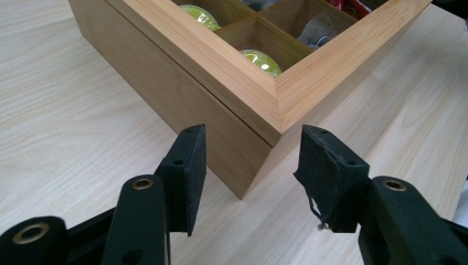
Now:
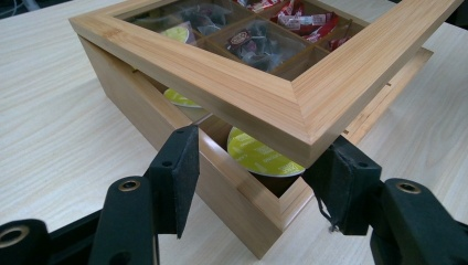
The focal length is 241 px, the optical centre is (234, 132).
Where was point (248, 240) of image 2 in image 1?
[231, 177]
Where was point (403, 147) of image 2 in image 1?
[383, 108]
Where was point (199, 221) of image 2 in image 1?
hidden
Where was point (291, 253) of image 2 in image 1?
[273, 195]
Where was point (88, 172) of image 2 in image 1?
[60, 109]
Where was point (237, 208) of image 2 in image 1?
[223, 136]
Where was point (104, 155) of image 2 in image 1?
[78, 93]
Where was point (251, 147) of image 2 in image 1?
hidden
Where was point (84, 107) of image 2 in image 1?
[56, 45]
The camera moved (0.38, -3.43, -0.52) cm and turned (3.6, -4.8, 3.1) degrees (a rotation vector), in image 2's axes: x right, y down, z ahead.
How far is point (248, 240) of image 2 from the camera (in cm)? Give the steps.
Match in image 1: (231, 177)
Lens distortion: small
Corrected for the turn = (231, 177) rotated by (-3.6, 4.8, -3.1) degrees = (254, 193)
Disparity in y = 193 − 240 = -47 px
Pixels from centre = 193 − 132 = 61 px
Depth = (focal length × move down − pixels from centre × move ahead) ÷ disparity = (241 × (-3.43) − 61 × (-0.52)) ÷ (-47) = (-826.63 − (-31.72)) ÷ (-47) = -794.91 ÷ (-47) = 16.9 cm
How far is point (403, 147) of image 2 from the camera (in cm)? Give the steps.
Match in image 1: (383, 108)
Lens distortion: small
Corrected for the turn = (383, 108) rotated by (-3.6, 4.8, -3.1) degrees = (410, 113)
Disparity in y = 113 − 147 = -34 px
Pixels from centre = 113 − 132 = -19 px
Depth = (focal length × move down − pixels from centre × move ahead) ÷ disparity = (241 × (-3.43) − (-19) × (-0.52)) ÷ (-34) = (-826.63 − 9.88) ÷ (-34) = -836.51 ÷ (-34) = 24.6 cm
